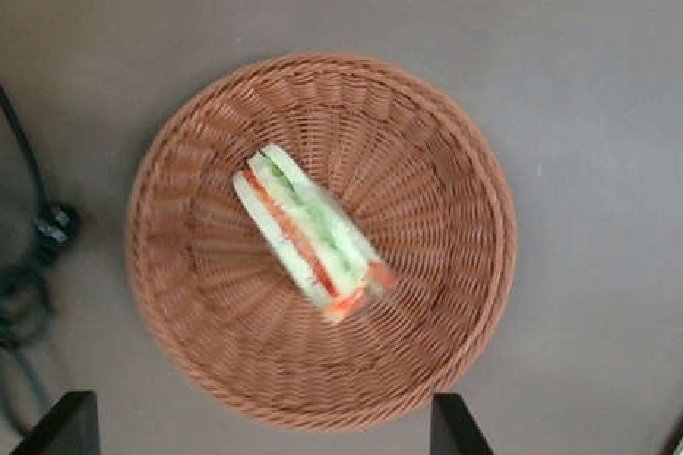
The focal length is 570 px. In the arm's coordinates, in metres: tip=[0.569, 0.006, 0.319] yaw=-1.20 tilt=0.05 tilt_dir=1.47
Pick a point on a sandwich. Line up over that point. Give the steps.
Sandwich: at (310, 230)
Where the gripper would land: (305, 250)
Offset right in the image: about 0.002 m
Offset up in the image: about 0.012 m
Image right, in the arm's axes = (cos(yaw), sin(yaw)) = (cos(-1.20), sin(-1.20)) = (0.362, -0.932)
Image up, in the arm's axes = (-sin(yaw), cos(yaw)) = (0.932, 0.362)
Move = offset right * image right + offset up * image up = 0.002 * (0.362, -0.932) + 0.012 * (0.932, 0.362) = (0.012, 0.002) m
New position = tip + move = (0.569, 0.006) + (0.012, 0.002) = (0.581, 0.008) m
Distance to move = sqrt(0.012^2 + 0.002^2) = 0.012 m
Lined up already (within 0.02 m)? 0.012 < 0.02, so yes
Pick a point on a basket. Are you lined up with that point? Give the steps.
Basket: at (424, 145)
Where the gripper would land: (305, 250)
Offset right in the image: about 0.090 m
Offset up in the image: about 0.067 m
Image right, in the arm's axes = (cos(yaw), sin(yaw)) = (cos(-1.20), sin(-1.20)) = (0.362, -0.932)
Image up, in the arm's axes = (-sin(yaw), cos(yaw)) = (0.932, 0.362)
Move = offset right * image right + offset up * image up = 0.090 * (0.362, -0.932) + 0.067 * (0.932, 0.362) = (0.095, -0.060) m
New position = tip + move = (0.569, 0.006) + (0.095, -0.060) = (0.664, -0.054) m
Distance to move = sqrt(0.095^2 + (-0.060)^2) = 0.112 m
Lined up (within 0.02 m)? 0.112 >= 0.02, so no
